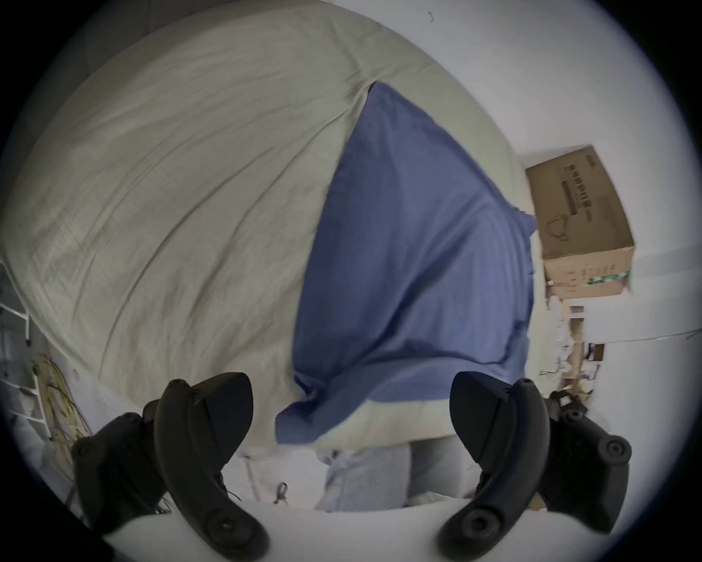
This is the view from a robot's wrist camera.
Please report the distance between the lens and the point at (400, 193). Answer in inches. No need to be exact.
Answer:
9 in
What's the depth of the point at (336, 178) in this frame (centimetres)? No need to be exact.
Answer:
21 cm
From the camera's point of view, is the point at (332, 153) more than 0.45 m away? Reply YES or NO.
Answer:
NO
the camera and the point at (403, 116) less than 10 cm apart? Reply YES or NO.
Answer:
NO
